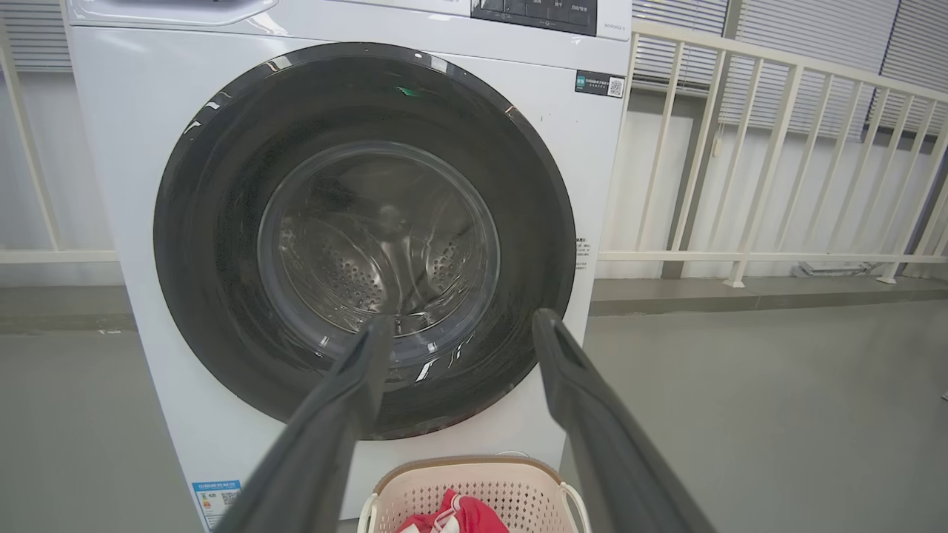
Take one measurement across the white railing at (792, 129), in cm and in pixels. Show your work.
Real size ≈ 87.2 cm
Endpoints: (772, 261), (803, 57)
Size in the image = √((803 - 772)² + (261 - 57)²) = 206 px
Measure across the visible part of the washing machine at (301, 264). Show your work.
Real size ≈ 58.9 cm
Endpoints: (121, 264), (593, 264)
Size in the image = 593 - 121 = 472 px
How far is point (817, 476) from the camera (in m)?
0.75
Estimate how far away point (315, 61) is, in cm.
33.9
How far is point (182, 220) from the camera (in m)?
0.36
